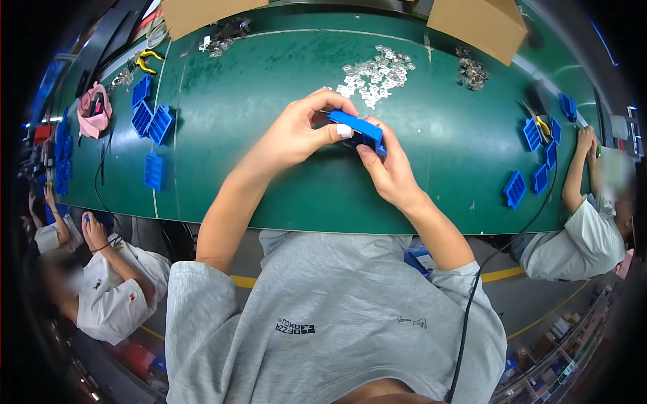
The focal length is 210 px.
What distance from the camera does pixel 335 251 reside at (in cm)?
42.9

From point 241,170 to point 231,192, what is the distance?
37 mm

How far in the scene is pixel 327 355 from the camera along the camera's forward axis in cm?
18.2

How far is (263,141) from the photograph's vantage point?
0.743 feet

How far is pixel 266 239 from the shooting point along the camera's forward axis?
1.677 feet

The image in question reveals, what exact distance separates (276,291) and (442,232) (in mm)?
273

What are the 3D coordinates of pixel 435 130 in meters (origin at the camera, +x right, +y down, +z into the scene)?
(0.181, -0.138, 0.319)

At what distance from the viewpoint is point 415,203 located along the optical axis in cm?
27.7

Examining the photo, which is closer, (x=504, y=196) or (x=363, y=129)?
(x=363, y=129)

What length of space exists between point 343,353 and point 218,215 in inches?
9.75

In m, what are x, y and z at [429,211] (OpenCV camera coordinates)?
(0.142, 0.005, 0.288)

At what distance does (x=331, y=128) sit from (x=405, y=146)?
0.519 ft

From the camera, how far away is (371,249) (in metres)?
0.47

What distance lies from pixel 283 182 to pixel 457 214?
333 millimetres

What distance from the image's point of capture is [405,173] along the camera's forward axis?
0.25 meters

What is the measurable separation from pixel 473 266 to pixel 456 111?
0.972 ft

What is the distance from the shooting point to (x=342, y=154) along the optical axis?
1.088ft

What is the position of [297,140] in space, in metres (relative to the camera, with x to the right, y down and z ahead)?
(-0.041, -0.076, 0.221)

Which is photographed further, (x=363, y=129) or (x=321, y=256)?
(x=321, y=256)

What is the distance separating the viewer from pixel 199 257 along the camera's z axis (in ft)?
0.99
